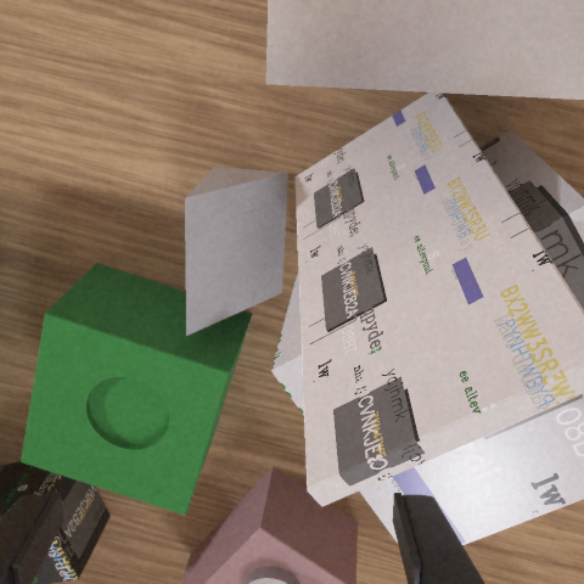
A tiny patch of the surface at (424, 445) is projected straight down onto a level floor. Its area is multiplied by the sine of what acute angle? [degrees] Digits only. 79
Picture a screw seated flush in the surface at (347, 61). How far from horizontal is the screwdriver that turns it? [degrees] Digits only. 90
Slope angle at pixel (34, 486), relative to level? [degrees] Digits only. 90
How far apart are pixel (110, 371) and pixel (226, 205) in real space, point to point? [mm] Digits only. 77
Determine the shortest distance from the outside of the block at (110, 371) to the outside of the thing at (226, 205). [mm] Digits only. 6
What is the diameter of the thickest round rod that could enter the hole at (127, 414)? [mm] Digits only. 33
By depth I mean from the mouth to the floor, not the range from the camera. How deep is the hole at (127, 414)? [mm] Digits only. 3
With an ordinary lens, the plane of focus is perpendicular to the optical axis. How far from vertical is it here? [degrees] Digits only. 66
